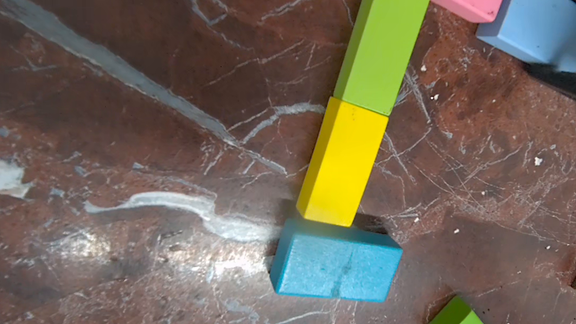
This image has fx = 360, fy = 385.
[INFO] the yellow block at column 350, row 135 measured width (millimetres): 27
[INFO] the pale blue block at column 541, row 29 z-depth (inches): 6.6
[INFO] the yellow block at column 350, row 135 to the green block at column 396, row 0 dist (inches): 2.1
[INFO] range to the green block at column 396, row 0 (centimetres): 14.2
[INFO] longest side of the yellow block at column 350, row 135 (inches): 2.0
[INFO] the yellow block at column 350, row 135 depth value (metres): 0.152
